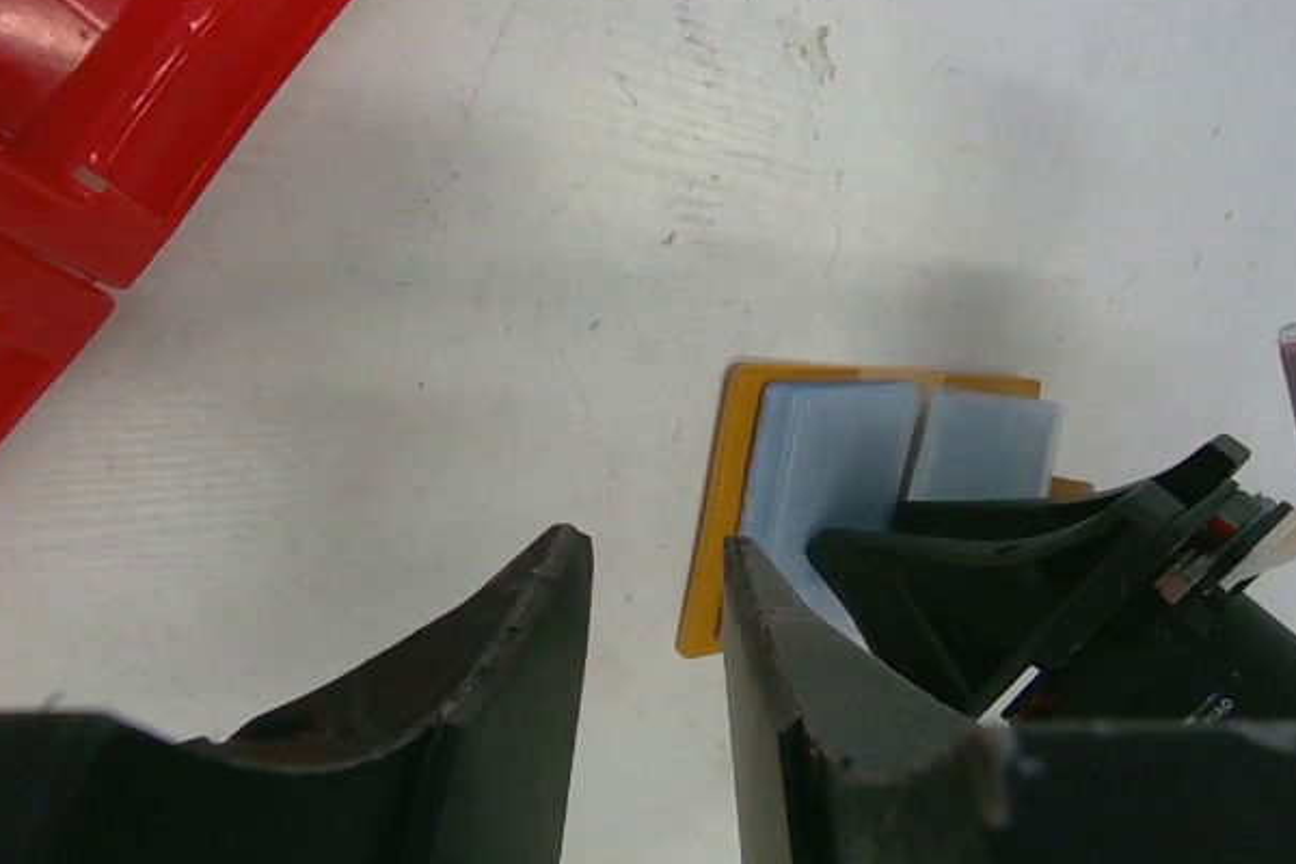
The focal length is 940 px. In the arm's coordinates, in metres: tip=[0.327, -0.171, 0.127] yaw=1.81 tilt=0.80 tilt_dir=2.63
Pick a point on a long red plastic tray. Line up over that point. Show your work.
Long red plastic tray: pixel (31, 61)
Where the gripper would land: (404, 388)
Offset right in the image ~ -0.068 m
Offset up in the image ~ 0.076 m
Image right, in the arm's axes = (cos(yaw), sin(yaw)) = (cos(1.81), sin(1.81)) = (-0.237, 0.972)
Image up, in the arm's axes = (-sin(yaw), cos(yaw)) = (-0.972, -0.237)
Move = offset right * image right + offset up * image up = -0.068 * (-0.237, 0.972) + 0.076 * (-0.972, -0.237) = (-0.058, -0.084) m
Goal = tip + move = (0.327, -0.171) + (-0.058, -0.084) = (0.269, -0.255) m
Distance to move = sqrt((-0.058)**2 + (-0.084)**2) = 0.102 m
Lined up before the move (within 0.02 m)? 0.102 >= 0.02, so no
